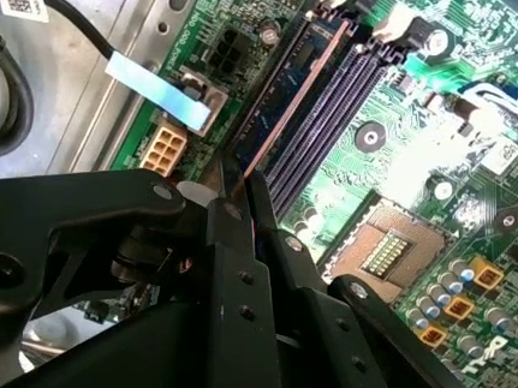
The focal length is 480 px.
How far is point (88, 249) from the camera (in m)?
0.095
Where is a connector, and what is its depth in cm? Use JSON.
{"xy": [165, 148], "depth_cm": 16.3}
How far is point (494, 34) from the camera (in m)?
0.165
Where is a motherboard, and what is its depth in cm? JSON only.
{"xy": [398, 61], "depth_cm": 15.3}
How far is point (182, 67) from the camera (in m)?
0.164
